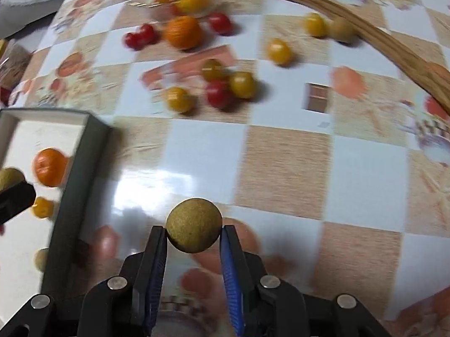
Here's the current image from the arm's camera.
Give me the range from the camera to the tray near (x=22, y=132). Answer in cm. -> 30 centimetres, roughly.
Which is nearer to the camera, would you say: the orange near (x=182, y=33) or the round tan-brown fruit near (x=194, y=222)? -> The round tan-brown fruit is closest.
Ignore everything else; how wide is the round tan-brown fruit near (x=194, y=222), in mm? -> The round tan-brown fruit near (x=194, y=222): about 27 millimetres.
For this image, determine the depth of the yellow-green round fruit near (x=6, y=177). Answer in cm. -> I'd say 14 centimetres.
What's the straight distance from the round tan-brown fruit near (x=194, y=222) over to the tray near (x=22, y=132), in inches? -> About 12 inches apart.
